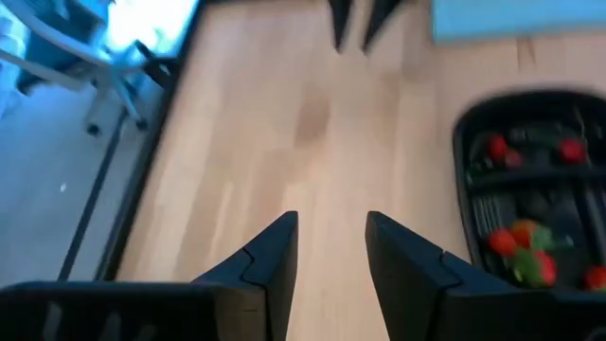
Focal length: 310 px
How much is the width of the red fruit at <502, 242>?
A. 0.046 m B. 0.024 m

B. 0.024 m

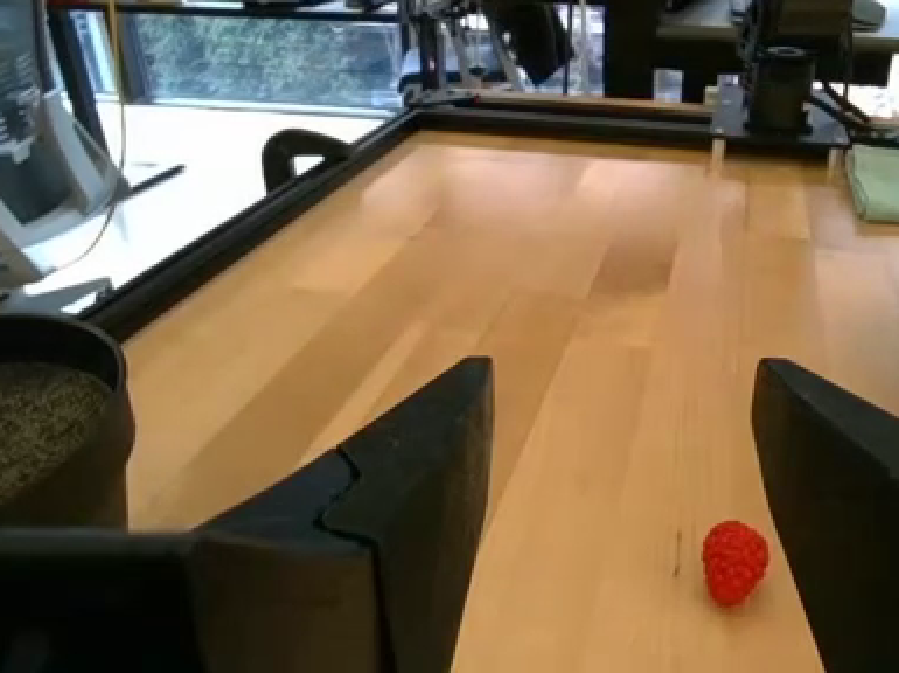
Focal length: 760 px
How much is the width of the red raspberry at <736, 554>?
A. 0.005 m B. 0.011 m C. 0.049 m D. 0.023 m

D. 0.023 m

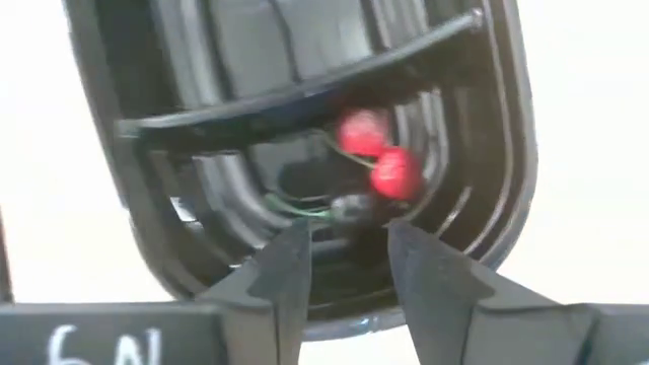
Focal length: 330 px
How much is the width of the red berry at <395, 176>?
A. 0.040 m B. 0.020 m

B. 0.020 m

